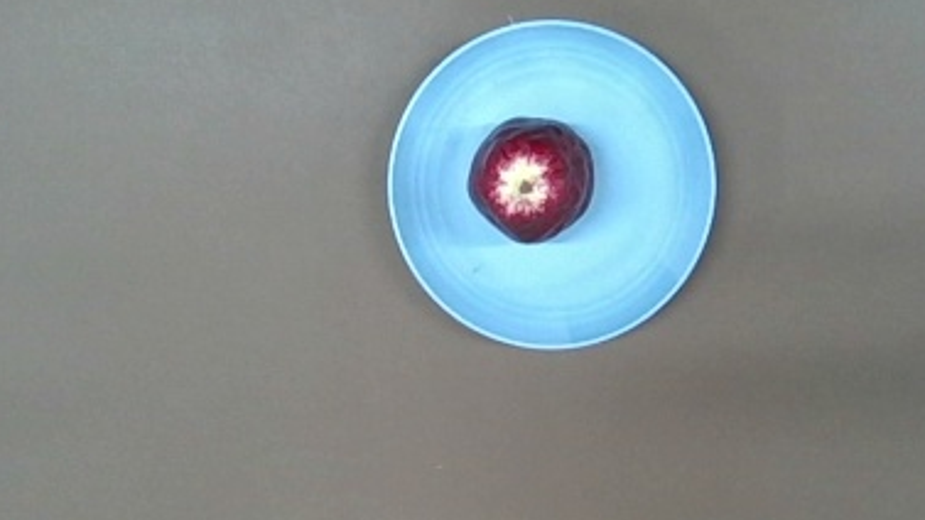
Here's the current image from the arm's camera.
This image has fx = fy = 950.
**With a close-up lens at one fixed working distance, which of the dark red apple at column 528, row 185 or the blue plate at column 582, row 288 would take more scanning to image completely?**
The blue plate

**If you moved each item into the custom-cut foam slot meant for the other, which would drop in easily, the blue plate at column 582, row 288 or the dark red apple at column 528, row 185?**
The dark red apple

